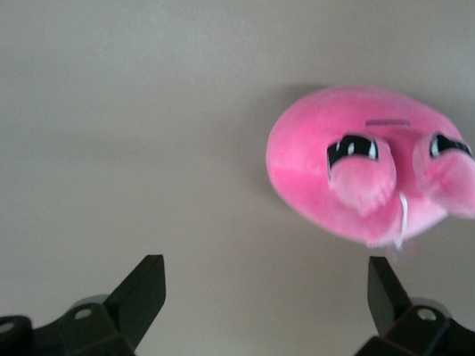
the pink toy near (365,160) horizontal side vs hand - Right.
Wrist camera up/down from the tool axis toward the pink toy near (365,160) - Up.
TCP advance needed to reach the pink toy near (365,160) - 8.4 centimetres.
